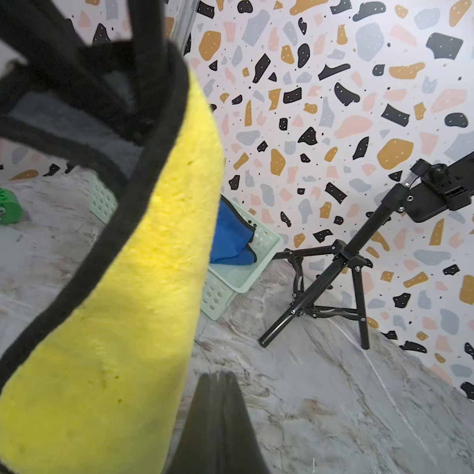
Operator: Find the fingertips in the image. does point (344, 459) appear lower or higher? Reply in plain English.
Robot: Point (344, 459) is lower in the image.
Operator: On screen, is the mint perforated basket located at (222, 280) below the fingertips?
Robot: No.
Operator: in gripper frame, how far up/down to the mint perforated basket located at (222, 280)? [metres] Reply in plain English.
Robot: The up/down move of the end effector in its own frame that lines it up with the mint perforated basket located at (222, 280) is 0.142 m down.
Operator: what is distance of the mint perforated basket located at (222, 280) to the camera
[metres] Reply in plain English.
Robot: The depth at the mint perforated basket is 0.390 m.
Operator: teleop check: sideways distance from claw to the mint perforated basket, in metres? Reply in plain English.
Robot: The side offset from the fingertips to the mint perforated basket works out to 0.004 m to the right.
